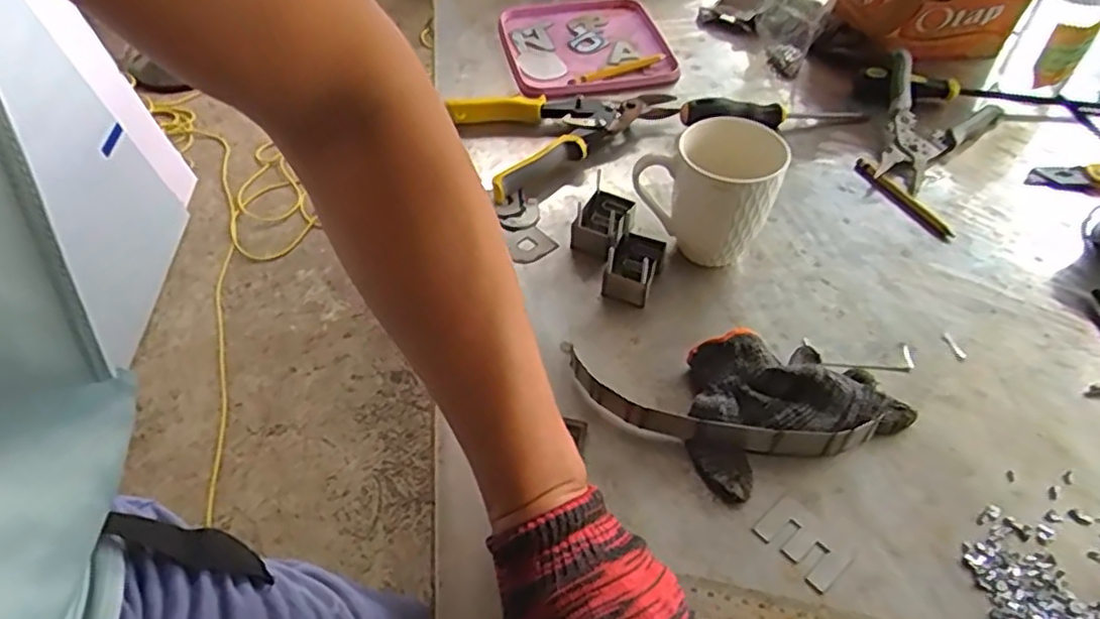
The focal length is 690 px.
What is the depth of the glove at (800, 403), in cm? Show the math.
Edges: (688, 414), (916, 414)
True size ≈ 16.1 cm
Apparent size = 916 − 688 = 228 px
Depth = focal length × true size / apparent size = 690 × 16.1 / 228 = 48.7 cm
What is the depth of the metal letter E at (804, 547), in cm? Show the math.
Edges: (765, 512), (838, 578)
True size ≈ 6.1 cm
Apparent size = √((838 − 765)² + (578 − 512)²) = 98 px
Depth = focal length × true size / apparent size = 690 × 6.1 / 98 = 42.9 cm
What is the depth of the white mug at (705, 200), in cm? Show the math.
Edges: (663, 227), (782, 137)
True size ≈ 12.4 cm
Apparent size = √((782 − 663)² + (227 − 137)²) = 149 px
Depth = focal length × true size / apparent size = 690 × 12.4 / 149 = 57.4 cm
